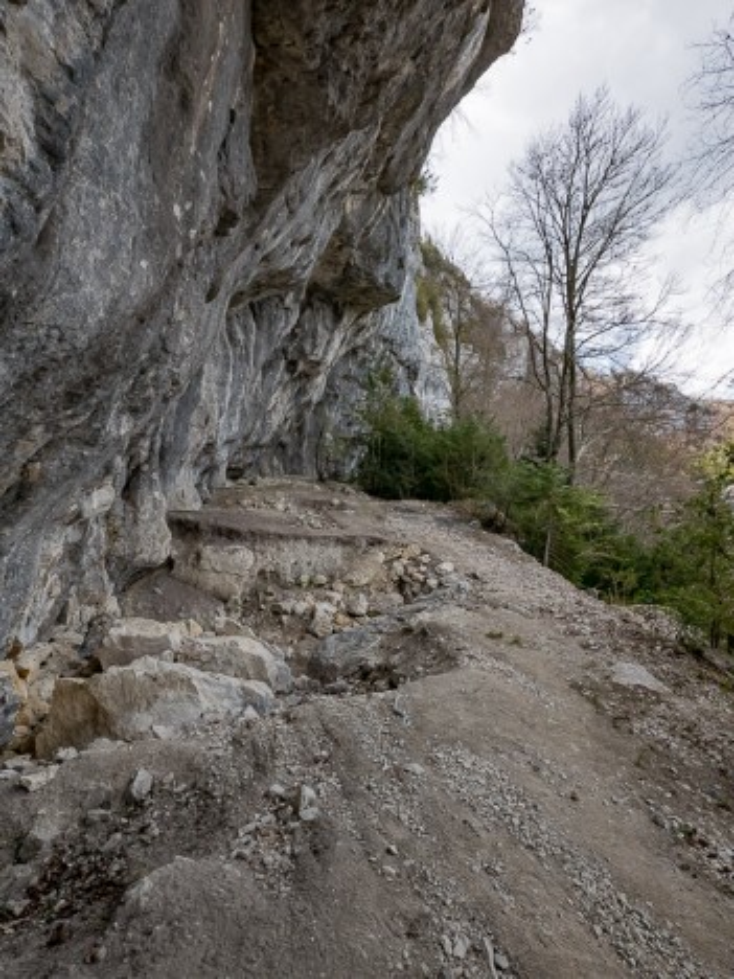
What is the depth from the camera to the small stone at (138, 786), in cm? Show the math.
Opposite edges: (147, 770), (134, 803)
Real size across the line of sight ≈ 15.0 cm
Size in pixels = √((147 − 134)² + (803 − 770)²) = 35 px
Focal length ≈ 570 px
Distance = focal length × real size ÷ size in pixels = 570 × 15.0 ÷ 35 = 244.3 cm
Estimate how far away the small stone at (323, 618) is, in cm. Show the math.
Opposite edges: (325, 601), (319, 638)
Real size across the line of sight ≈ 34.7 cm
Size in pixels = √((325 − 319)² + (638 − 601)²) = 37 px
Distance = focal length × real size ÷ size in pixels = 570 × 34.7 ÷ 37 = 534.6 cm
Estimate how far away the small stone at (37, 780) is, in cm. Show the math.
Opposite edges: (20, 784), (57, 770)
Real size across the line of sight ≈ 16.4 cm
Size in pixels = √((57 − 20)² + (784 − 770)²) = 40 px
Distance = focal length × real size ÷ size in pixels = 570 × 16.4 ÷ 40 = 233.7 cm
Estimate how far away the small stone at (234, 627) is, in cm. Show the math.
Opposite edges: (213, 626), (251, 629)
Real size across the line of sight ≈ 32.2 cm
Size in pixels = √((251 − 213)² + (629 − 626)²) = 38 px
Distance = focal length × real size ÷ size in pixels = 570 × 32.2 ÷ 38 = 483.0 cm
